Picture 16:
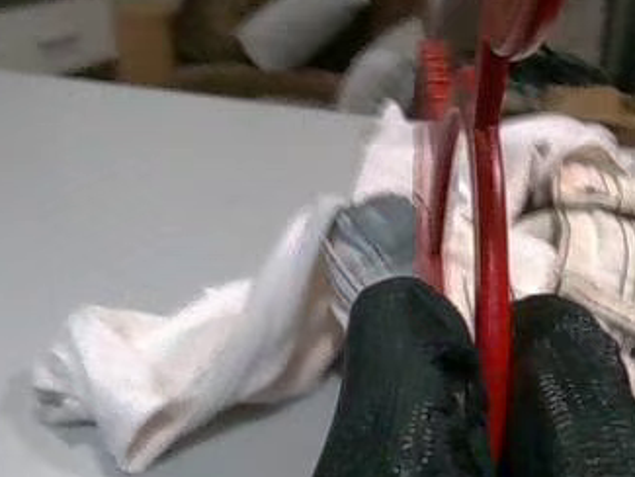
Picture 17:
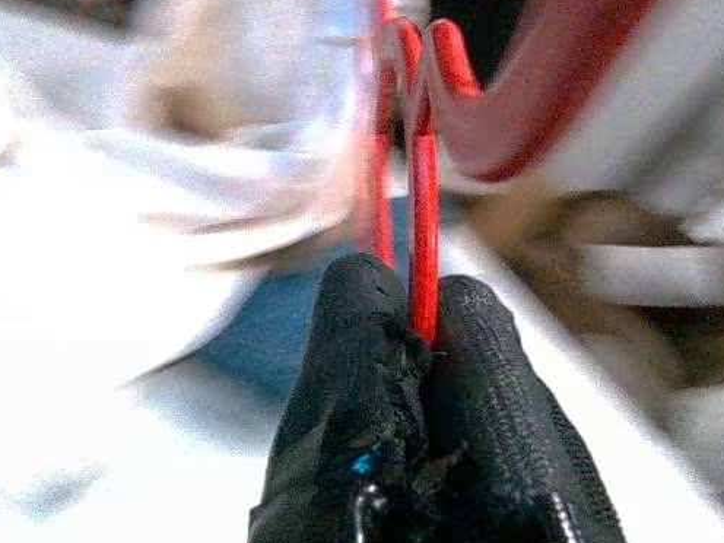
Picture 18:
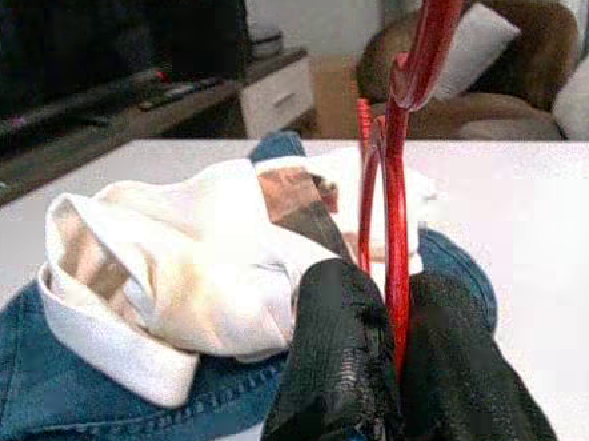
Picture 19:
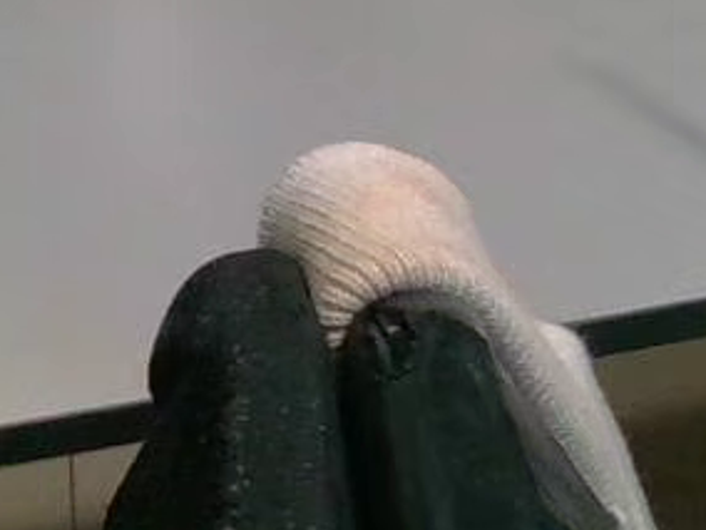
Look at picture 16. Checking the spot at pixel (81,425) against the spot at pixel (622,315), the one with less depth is the spot at pixel (622,315).
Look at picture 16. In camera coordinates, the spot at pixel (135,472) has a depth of 39.2 cm.
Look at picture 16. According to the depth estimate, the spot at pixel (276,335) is 37.5 cm from the camera.
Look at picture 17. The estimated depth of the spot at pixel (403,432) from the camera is 6.1 cm.
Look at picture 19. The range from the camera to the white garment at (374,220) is 9.2 cm.
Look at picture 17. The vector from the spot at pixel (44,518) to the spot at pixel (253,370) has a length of 10.9 cm.
